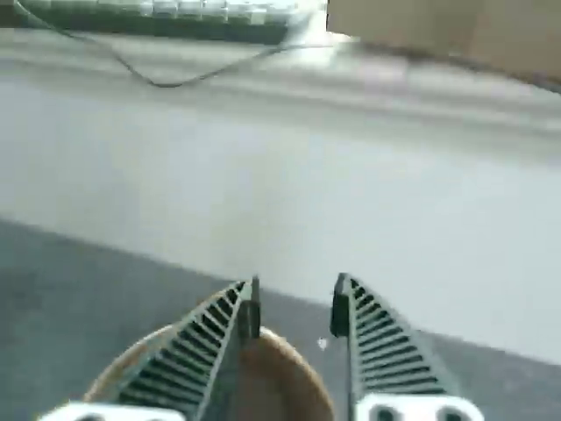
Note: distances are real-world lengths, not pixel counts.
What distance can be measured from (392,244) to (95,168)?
0.42 metres

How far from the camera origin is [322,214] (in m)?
0.47

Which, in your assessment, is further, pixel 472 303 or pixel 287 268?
pixel 287 268

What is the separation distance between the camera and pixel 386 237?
447 mm

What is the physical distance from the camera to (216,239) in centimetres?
53.5

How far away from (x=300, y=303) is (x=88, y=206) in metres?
0.35

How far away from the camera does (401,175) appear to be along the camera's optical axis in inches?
16.42

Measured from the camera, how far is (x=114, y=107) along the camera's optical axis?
51.8cm

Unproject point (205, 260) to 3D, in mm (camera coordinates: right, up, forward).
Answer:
(-101, -80, 551)

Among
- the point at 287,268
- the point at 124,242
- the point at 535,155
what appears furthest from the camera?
the point at 124,242

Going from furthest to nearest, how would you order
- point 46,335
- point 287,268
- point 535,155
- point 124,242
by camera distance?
point 124,242 → point 287,268 → point 46,335 → point 535,155

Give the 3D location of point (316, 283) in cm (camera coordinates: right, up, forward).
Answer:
(4.8, -10.2, 50.4)

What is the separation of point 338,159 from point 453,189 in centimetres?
12.0

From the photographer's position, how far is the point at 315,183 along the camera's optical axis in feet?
1.49

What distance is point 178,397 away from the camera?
0.265ft

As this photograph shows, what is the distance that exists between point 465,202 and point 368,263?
0.13m

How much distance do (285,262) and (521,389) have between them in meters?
0.28

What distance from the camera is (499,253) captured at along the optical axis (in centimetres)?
41.0

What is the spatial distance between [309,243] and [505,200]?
21.3 cm

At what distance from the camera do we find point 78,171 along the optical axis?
580 mm

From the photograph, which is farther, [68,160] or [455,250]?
[68,160]

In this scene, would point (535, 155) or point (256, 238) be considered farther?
point (256, 238)

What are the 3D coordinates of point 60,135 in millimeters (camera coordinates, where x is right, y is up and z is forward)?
(-309, 96, 567)
